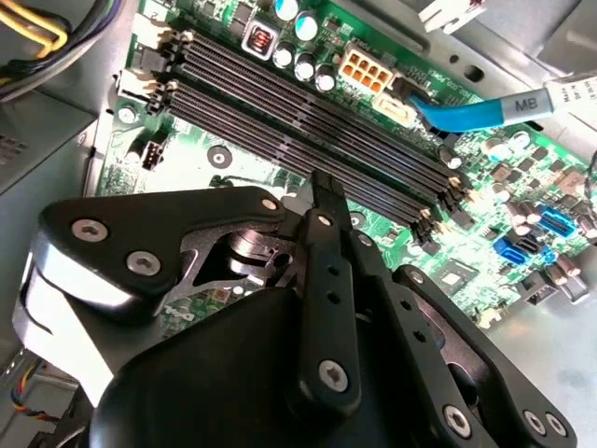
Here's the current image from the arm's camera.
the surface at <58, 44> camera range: 0.13 metres
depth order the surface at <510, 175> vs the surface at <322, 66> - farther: the surface at <510, 175>
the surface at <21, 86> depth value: 0.14 metres
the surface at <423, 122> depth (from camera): 0.16 metres
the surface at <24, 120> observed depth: 0.15 metres
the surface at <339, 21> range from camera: 0.14 metres
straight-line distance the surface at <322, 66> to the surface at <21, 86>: 0.12 metres
